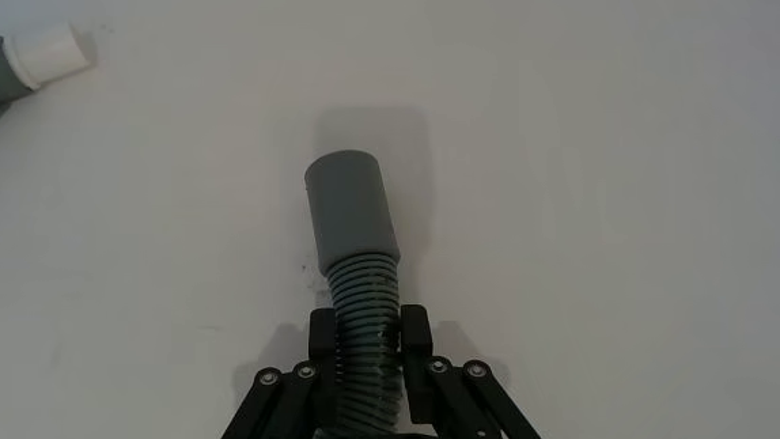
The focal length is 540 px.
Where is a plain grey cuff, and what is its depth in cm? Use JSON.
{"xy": [348, 208], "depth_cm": 17.2}
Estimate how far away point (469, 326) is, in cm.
17.6
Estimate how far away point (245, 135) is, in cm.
21.5
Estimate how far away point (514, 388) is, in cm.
16.6
